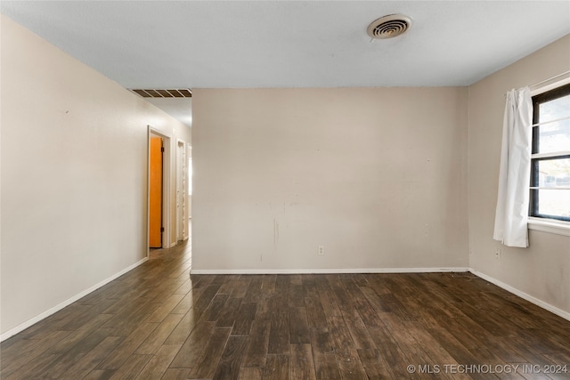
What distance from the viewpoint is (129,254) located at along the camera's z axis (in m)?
3.95

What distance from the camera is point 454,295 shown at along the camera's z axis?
9.89ft

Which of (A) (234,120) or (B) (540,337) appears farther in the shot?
(A) (234,120)

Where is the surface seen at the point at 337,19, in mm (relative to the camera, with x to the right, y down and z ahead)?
(422, -1362, 2195)

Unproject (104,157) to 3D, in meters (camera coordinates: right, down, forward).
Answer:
(-2.22, -0.40, 3.40)

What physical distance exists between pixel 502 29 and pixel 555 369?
260 cm

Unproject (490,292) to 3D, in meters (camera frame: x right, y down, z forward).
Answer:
(2.30, 1.15, 3.08)

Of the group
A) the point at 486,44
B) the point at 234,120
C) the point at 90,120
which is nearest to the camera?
the point at 486,44

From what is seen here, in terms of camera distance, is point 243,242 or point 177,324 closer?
point 177,324

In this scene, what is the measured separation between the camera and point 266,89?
12.4 feet

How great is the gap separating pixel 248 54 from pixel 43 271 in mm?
2820

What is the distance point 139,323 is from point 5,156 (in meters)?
1.73

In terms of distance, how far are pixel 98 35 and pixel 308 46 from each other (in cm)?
189

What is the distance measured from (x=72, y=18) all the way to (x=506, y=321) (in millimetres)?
4438

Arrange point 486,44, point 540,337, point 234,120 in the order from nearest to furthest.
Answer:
point 540,337
point 486,44
point 234,120

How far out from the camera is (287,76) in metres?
3.35

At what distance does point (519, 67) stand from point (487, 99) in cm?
52

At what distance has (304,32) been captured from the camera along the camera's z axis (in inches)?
93.9

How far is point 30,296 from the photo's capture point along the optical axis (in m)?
2.39

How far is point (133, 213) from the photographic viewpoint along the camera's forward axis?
4.05 m

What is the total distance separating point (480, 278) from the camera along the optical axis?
3.54m

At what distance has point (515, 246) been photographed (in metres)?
2.99
